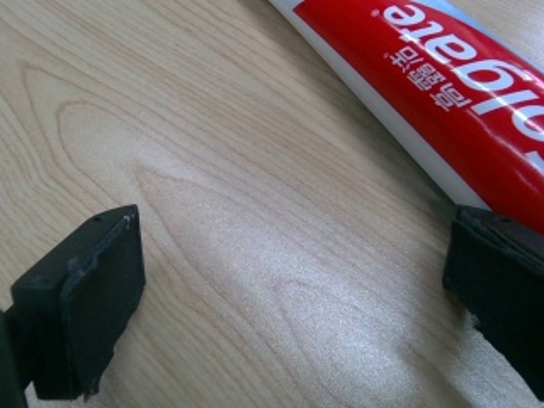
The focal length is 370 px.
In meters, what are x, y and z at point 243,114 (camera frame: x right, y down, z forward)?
(-0.010, -0.031, 0.130)

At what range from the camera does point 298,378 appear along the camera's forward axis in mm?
91

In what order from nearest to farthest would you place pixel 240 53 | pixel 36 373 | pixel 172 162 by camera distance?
1. pixel 36 373
2. pixel 172 162
3. pixel 240 53

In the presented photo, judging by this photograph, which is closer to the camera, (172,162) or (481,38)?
(481,38)

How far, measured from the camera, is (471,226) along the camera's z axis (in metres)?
0.08

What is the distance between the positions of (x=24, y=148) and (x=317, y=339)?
4.42 inches

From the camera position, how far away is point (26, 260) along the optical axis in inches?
4.08

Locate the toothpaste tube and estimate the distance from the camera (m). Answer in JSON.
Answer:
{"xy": [497, 102], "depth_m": 0.089}

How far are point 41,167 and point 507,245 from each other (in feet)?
0.43

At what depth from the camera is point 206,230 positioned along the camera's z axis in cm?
10.9

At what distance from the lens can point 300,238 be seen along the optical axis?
108mm

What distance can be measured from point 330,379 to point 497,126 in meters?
0.07

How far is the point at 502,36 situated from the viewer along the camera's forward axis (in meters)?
0.15

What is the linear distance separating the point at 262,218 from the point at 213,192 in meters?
0.02

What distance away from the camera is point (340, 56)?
0.394 ft

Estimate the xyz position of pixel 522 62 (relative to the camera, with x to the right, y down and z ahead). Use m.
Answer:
(0.063, -0.036, 0.094)

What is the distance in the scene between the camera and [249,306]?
9.9 cm

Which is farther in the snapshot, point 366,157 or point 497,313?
point 366,157
